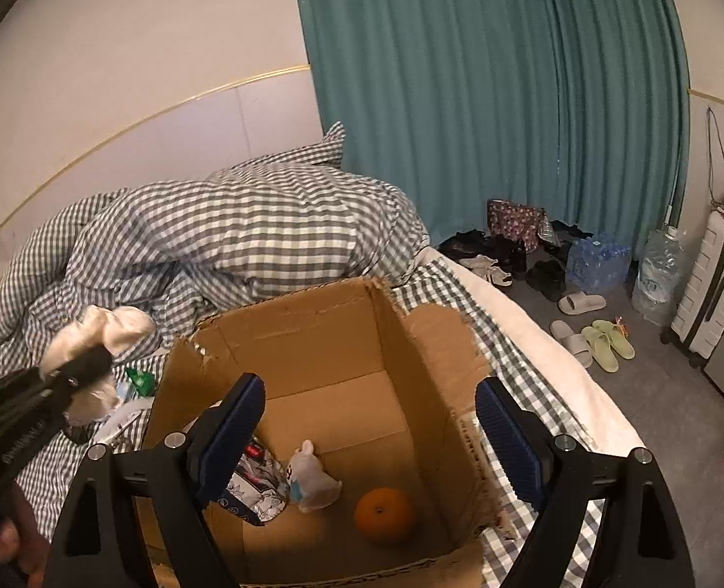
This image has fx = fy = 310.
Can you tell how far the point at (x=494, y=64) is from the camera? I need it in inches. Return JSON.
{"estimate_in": 49.9}

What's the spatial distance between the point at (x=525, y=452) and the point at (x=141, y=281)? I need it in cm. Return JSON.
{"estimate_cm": 63.1}

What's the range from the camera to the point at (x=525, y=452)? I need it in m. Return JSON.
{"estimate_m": 0.068}

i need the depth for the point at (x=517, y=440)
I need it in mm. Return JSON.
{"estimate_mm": 74}

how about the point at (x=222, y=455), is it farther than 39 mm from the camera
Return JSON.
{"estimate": true}

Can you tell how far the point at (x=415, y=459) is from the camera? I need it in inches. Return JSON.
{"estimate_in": 11.6}

